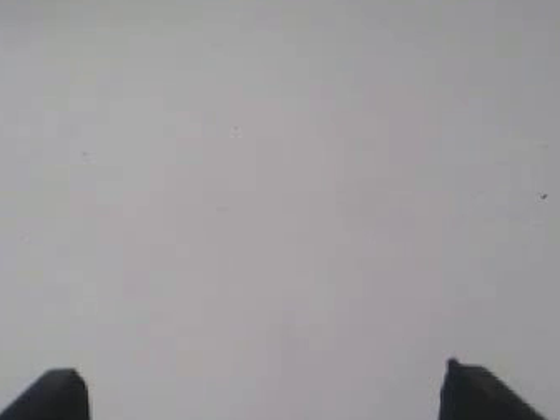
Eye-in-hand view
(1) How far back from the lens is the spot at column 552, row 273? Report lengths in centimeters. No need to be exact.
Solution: It's roughly 32 cm from the lens.
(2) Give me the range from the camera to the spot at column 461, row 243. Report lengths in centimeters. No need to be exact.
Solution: Somewhere near 33 cm.
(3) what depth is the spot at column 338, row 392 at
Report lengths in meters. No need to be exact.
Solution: 0.28 m.
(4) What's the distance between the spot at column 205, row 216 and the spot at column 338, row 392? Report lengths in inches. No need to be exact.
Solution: My estimate is 4 in.
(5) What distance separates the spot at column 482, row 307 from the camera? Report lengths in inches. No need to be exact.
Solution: Roughly 12 in.
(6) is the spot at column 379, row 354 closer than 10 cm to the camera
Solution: No
